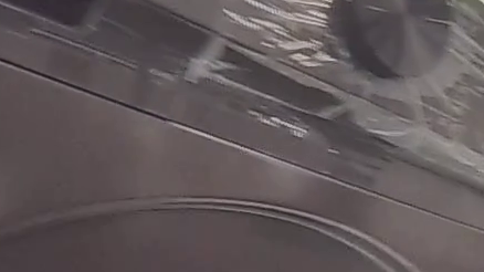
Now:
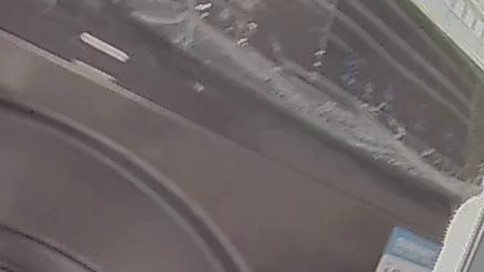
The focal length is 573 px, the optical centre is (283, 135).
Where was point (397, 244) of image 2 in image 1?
out of view
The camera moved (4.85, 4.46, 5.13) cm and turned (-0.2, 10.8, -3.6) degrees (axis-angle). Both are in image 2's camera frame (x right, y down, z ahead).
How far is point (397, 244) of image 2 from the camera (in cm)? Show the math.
Same point in image 1: out of view, so can't triangulate
Depth ≈ 36.1 cm
